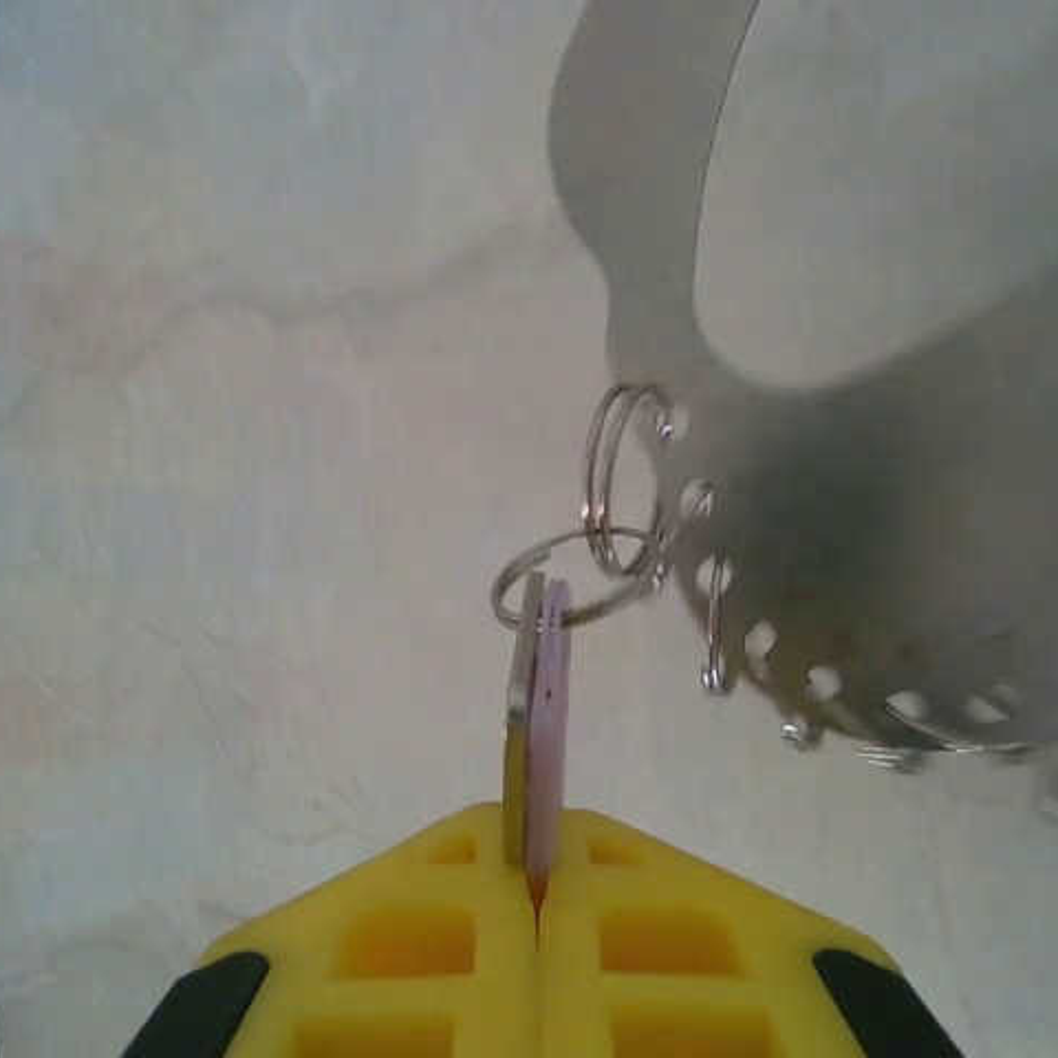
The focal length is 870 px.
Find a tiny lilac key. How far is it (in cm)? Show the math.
Position in the image: (556, 640)
Edge pixels: (537, 902), (556, 581)
Apparent size = √((556 - 537)² + (902 - 581)²) = 322 px
True size ≈ 2.9 cm
Depth = focal length × true size / apparent size = 870 × 2.9 / 322 = 7.8 cm
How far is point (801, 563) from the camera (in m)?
0.149
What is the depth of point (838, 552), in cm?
14.4
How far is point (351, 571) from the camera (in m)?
0.231
